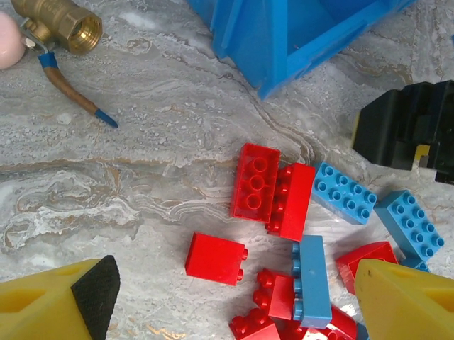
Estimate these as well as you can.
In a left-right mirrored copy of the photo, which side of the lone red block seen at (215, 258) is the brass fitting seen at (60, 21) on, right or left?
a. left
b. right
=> b
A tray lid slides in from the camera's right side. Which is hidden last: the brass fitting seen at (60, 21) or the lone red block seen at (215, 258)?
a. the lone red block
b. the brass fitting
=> b
